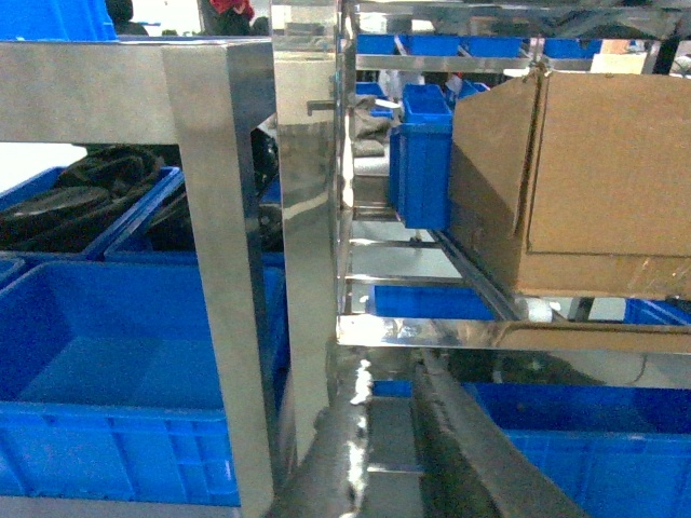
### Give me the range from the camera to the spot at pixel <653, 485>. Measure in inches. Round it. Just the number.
25

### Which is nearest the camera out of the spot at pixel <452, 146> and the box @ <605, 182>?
box @ <605, 182>

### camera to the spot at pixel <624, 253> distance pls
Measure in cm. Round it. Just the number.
39

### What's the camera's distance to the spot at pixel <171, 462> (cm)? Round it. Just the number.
50

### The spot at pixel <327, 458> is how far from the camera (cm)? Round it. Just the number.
7

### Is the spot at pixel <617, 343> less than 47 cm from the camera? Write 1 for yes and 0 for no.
1

